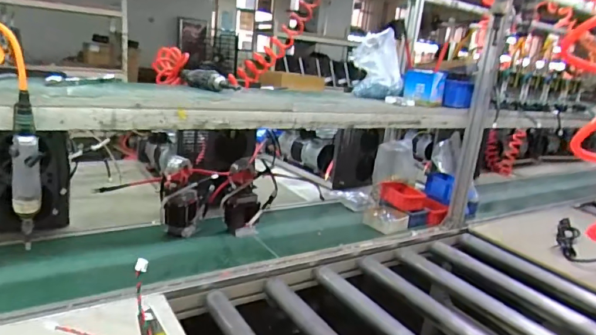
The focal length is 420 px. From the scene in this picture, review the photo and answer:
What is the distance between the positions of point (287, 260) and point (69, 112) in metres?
0.618

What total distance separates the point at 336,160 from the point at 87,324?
112.0 cm

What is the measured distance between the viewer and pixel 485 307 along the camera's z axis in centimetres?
110.6

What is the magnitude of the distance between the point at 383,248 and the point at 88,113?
35.09 inches

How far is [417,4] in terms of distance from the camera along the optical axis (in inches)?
59.15

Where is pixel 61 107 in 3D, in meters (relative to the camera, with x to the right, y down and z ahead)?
(-0.413, -0.105, 0.741)

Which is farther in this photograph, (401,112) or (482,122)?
(482,122)

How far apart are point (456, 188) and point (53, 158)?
48.64 inches

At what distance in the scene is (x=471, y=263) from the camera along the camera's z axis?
1352 millimetres

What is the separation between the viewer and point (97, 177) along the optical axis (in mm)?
1500

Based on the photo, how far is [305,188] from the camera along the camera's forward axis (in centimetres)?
165.0

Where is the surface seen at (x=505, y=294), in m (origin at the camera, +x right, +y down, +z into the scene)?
(0.615, 0.377, 1.253)

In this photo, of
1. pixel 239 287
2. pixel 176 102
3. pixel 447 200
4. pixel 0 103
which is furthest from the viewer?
pixel 447 200

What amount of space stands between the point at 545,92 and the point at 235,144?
1.216m

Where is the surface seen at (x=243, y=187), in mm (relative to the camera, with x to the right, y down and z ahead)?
(-153, 57, 1193)

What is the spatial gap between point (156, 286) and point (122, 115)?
0.380 meters

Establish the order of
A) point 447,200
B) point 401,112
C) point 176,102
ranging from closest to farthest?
1. point 176,102
2. point 401,112
3. point 447,200

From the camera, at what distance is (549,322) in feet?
3.806

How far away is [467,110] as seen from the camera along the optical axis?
136.4 centimetres

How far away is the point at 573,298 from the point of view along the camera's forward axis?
4.029 ft

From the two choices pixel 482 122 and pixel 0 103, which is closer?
pixel 0 103

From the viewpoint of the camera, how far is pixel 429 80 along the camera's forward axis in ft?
4.135

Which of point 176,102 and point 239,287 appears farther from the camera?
point 239,287
